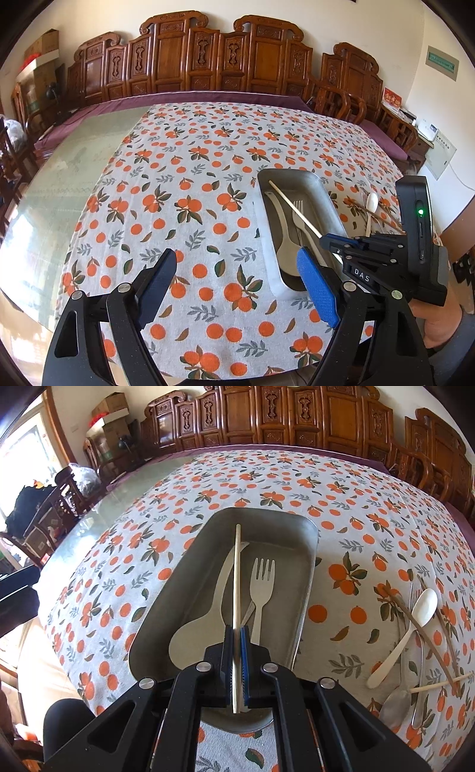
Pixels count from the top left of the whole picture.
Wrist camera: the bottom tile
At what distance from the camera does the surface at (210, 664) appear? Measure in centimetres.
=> The depth is 7.9 centimetres.
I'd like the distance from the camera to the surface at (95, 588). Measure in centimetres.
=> The depth is 25.3 centimetres.
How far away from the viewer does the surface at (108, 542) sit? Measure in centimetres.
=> The camera is 33.0 centimetres from the surface at (108, 542).
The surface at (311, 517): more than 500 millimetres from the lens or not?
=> no
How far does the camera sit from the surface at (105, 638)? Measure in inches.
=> Roughly 7.7 inches.
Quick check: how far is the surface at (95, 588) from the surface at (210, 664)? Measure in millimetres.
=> Around 297 millimetres, point to point.
